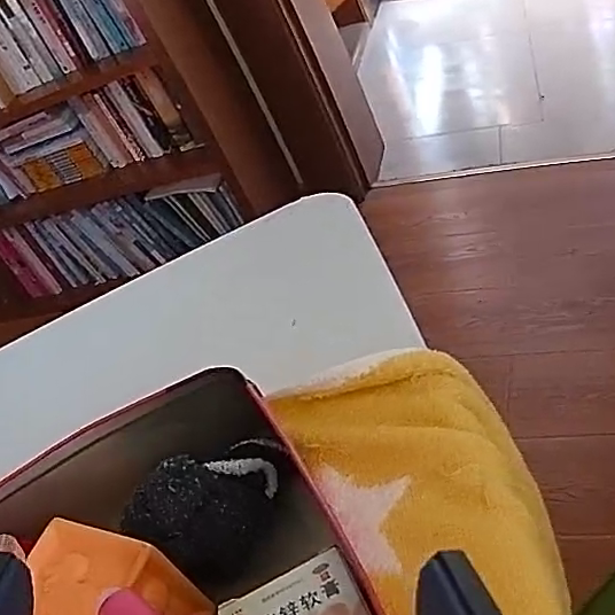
Ignore everything else; how wide is the black sock?
A: 51 mm
B: 31 mm
A

In this picture, how far from the camera is the black sock?
A: 254 mm
B: 1119 mm
C: 2349 mm
D: 533 mm
A

